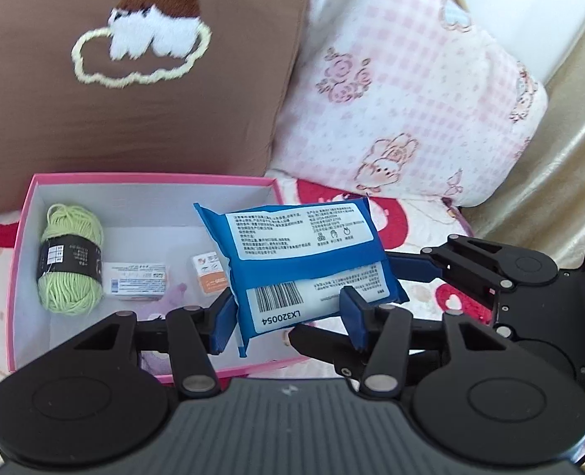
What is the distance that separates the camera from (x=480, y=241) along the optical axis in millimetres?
182

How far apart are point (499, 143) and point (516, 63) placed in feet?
0.608

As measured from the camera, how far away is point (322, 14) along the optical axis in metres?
0.330

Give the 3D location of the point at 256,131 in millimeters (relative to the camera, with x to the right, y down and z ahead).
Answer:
(-47, -136, 381)

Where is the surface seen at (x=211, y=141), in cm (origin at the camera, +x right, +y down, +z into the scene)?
(-9.8, -11.6, 35.7)

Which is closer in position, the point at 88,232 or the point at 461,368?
the point at 461,368

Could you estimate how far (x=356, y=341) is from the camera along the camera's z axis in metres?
0.112

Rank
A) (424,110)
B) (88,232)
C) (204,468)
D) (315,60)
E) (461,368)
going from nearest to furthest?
(204,468)
(461,368)
(88,232)
(315,60)
(424,110)

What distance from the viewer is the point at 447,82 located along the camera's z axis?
1.336 ft

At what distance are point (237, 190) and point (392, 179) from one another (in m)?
0.322

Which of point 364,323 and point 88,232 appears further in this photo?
point 88,232

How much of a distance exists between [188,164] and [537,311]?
14.83 inches

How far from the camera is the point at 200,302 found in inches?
13.93

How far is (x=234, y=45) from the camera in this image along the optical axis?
28.6cm

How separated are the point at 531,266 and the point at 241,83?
1.081 feet

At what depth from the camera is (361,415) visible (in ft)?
0.163

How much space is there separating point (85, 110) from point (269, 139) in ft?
0.832

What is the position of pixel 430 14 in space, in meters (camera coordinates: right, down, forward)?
(0.191, -0.301, 0.311)

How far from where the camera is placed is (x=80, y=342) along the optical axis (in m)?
0.069

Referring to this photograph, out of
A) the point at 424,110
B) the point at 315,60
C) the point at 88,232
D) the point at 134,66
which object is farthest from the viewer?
the point at 424,110

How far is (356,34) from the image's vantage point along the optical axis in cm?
32.7

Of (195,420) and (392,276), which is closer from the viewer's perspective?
(195,420)

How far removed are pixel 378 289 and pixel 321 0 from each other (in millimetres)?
362
